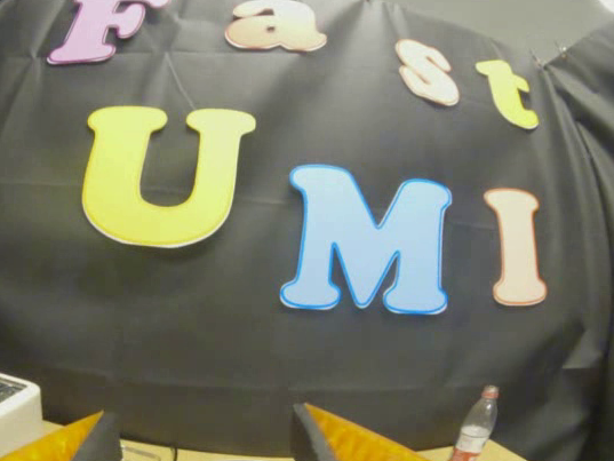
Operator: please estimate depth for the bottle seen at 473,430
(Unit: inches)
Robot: The camera is 21.1 in from the bottle seen at 473,430.
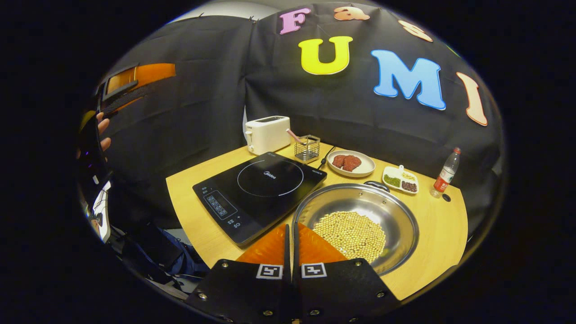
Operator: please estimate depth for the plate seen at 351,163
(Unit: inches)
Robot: The camera is 21.2 in from the plate seen at 351,163.
